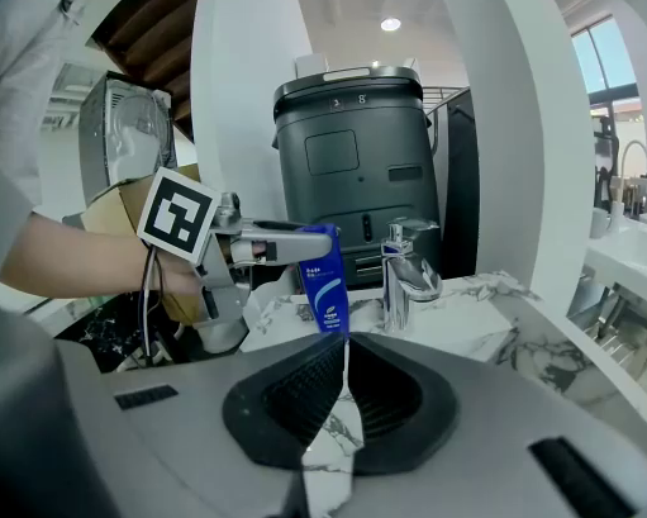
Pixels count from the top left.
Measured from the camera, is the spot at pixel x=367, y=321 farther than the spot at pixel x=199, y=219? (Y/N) Y.
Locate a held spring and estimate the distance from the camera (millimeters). Not found.
